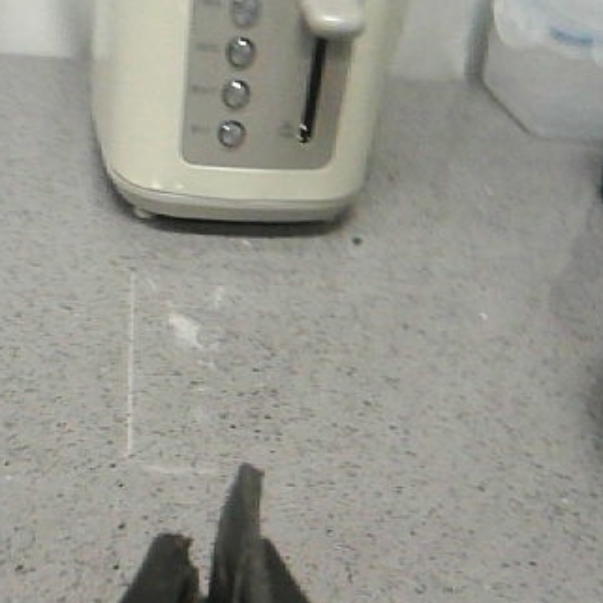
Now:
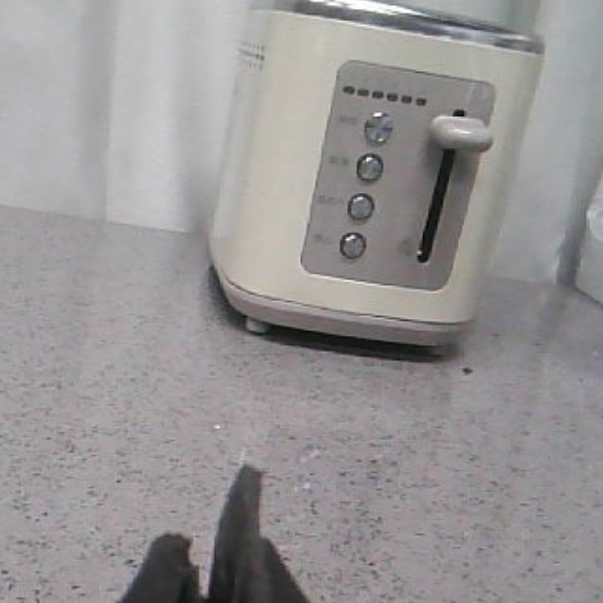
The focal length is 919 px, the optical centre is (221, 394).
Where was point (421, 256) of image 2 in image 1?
[303, 137]
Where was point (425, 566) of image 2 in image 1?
[293, 525]
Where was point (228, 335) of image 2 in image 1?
[116, 226]
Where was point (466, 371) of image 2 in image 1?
[356, 241]
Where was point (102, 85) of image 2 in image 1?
out of view
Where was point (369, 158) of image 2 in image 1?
[239, 42]
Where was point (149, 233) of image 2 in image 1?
[30, 67]
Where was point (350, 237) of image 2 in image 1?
[228, 126]
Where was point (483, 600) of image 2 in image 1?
[342, 559]
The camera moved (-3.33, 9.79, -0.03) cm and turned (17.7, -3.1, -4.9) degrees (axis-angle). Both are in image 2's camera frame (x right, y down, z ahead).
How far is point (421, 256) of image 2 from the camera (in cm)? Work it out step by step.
In image 1: (303, 137)
Lens distortion: small
With the camera's turn undone = (303, 137) rotated by (-17.7, 3.1, 4.9) degrees = (359, 436)
Disparity in y = 436 - 256 = 180 px
Pixels from centre = 436 - 394 = 42 px
Depth = (focal length × move down - pixels from centre × move ahead) / disparity = (919 × 9.79 - 42 × (-0.03)) / 180 = (8997.01 - (-1.26)) / 180 = 8998.27 / 180 = 50.0 cm
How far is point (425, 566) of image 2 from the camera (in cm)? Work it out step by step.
In image 1: (293, 525)
Lens distortion: small
With the camera's turn undone = (293, 525) rotated by (-17.7, 3.1, 4.9) degrees = (328, 849)
Disparity in y = 849 - 566 = 283 px
Pixels from centre = 849 - 394 = 455 px
Depth = (focal length × move down - pixels from centre × move ahead) / disparity = (919 × 9.79 - 455 × (-0.03)) / 283 = (8997.01 - (-13.65)) / 283 = 9010.66 / 283 = 31.8 cm
